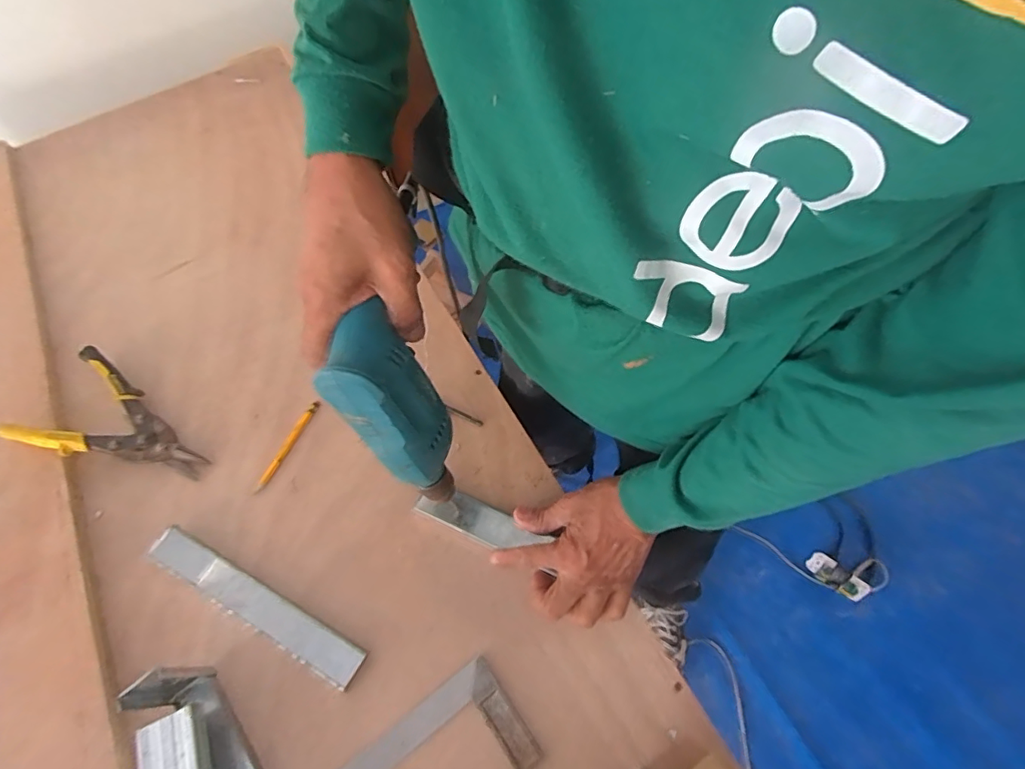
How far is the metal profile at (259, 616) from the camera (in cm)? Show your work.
Opposite edges: (158, 537), (356, 674)
Real span across the view ≈ 24.5 cm
Span in pixels = √((356 − 158)² + (674 − 537)²) = 241 px
Focal length ≈ 520 px
Distance = focal length × real span / span in pixels = 520 × 24.5 / 241 = 52.9 cm
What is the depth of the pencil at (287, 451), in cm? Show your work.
Opposite edges: (317, 401), (257, 492)
Real span across the view ≈ 12.8 cm
Span in pixels = √((317 − 257)² + (492 − 401)²) = 109 px
Distance = focal length × real span / span in pixels = 520 × 12.8 / 109 = 61.1 cm
